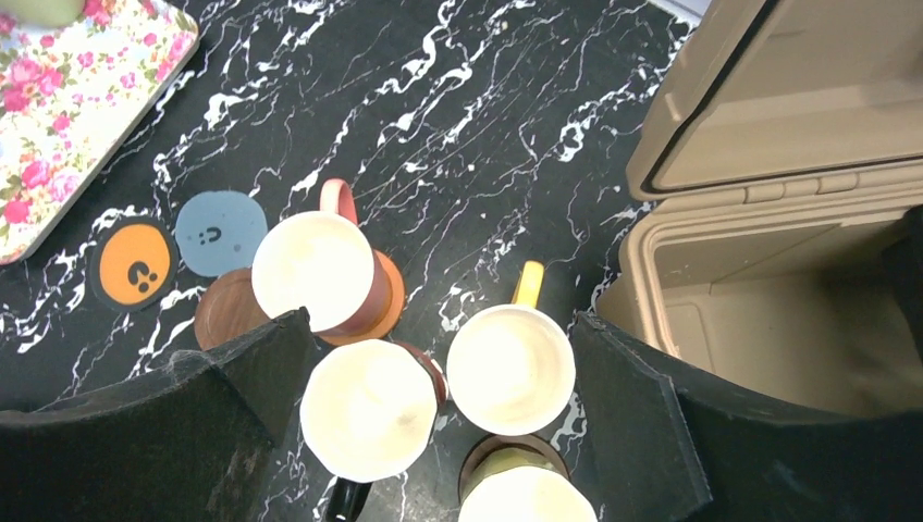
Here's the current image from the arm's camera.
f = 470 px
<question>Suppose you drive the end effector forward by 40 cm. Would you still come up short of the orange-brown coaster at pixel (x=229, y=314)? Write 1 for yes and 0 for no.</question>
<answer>0</answer>
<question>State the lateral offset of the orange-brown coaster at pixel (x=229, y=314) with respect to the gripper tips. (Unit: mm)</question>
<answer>left 195 mm</answer>
